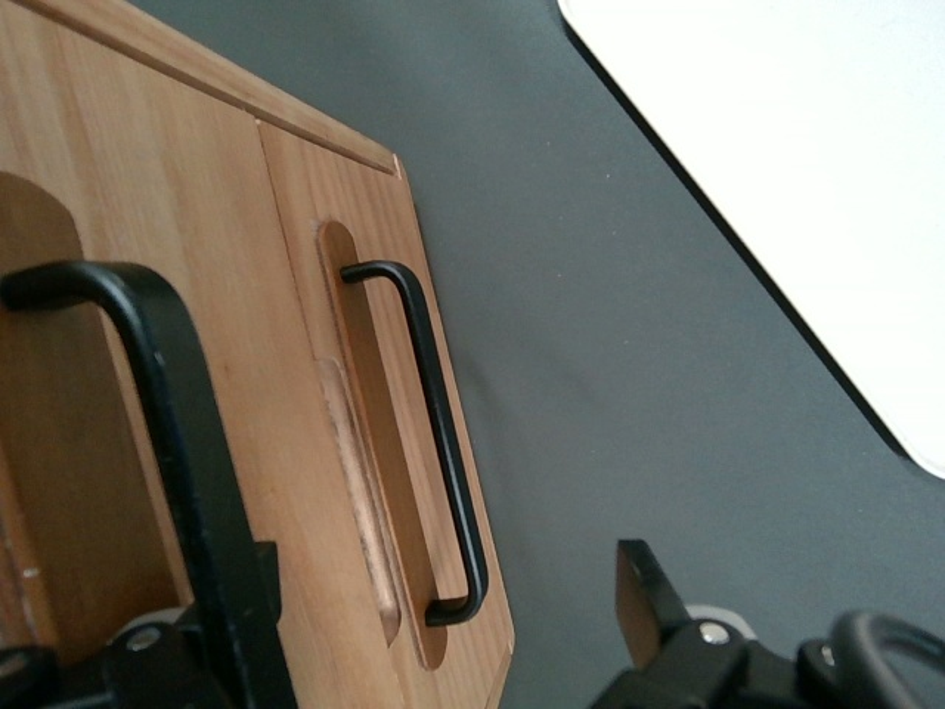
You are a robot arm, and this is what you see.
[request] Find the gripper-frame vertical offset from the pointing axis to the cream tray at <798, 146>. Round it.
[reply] 15 centimeters up
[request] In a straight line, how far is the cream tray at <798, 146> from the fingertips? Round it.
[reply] 30 centimeters
